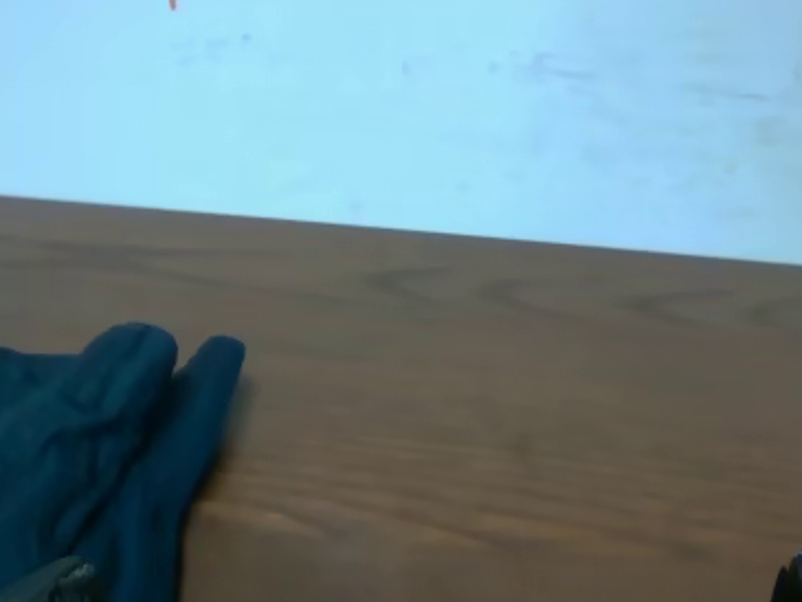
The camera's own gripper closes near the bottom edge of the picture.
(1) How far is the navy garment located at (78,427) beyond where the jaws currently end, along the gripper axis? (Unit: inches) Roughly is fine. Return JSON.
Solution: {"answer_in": 7}
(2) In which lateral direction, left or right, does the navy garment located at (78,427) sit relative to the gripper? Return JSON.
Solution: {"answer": "left"}
